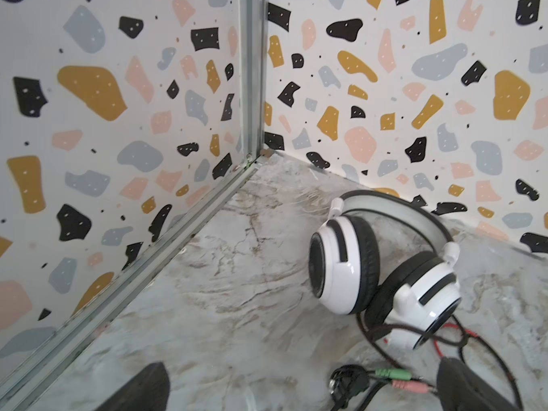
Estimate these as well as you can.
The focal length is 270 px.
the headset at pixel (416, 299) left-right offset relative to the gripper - Right by 100 mm.
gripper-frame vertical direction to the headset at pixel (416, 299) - Down.
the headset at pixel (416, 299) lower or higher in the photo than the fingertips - Higher.
